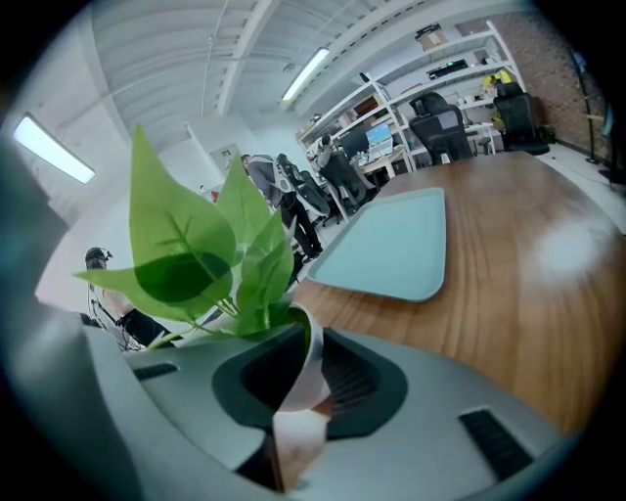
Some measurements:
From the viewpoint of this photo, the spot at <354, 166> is 1.46 m away.
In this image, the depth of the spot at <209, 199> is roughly 1.52 m.
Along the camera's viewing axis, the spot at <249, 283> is 0.11 m out.
